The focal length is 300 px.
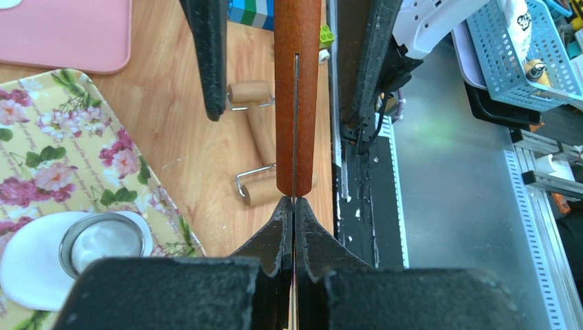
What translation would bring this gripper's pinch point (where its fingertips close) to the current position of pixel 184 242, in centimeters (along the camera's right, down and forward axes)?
(-13.2, 7.1, 20.2)

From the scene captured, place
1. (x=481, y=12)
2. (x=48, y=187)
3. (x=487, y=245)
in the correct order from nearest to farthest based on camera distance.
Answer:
(x=48, y=187), (x=487, y=245), (x=481, y=12)

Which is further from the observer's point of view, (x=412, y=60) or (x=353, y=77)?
(x=412, y=60)

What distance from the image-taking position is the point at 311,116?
0.338ft

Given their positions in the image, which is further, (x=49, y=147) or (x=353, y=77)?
(x=49, y=147)

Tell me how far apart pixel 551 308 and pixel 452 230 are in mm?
274

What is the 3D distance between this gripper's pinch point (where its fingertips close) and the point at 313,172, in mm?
306

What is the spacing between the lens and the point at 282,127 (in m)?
0.105

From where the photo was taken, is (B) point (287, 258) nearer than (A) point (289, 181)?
Yes

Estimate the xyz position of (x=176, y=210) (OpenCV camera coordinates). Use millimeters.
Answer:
(-141, 50, 347)

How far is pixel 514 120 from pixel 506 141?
2.03 inches

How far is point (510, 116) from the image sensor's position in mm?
702

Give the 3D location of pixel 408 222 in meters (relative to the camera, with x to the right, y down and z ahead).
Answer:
(0.191, 0.092, 0.504)

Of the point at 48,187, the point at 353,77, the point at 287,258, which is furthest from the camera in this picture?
the point at 48,187

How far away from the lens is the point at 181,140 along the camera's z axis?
0.395m

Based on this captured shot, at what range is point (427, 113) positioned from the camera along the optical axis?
2.055ft

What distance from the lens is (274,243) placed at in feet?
0.287

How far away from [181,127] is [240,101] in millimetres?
92

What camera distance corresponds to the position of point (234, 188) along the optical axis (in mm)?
402

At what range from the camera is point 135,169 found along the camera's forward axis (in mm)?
357

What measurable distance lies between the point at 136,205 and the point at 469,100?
0.734 m

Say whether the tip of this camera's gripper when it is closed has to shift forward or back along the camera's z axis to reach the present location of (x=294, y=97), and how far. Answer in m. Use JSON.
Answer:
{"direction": "back", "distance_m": 0.052}

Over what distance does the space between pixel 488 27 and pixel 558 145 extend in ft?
1.197

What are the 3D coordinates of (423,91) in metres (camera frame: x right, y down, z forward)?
(0.277, -0.167, 0.647)

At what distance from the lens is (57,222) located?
30.2 centimetres

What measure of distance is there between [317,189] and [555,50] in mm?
707

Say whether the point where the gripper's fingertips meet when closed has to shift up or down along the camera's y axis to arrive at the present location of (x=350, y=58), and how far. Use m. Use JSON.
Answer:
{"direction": "up", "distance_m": 0.055}
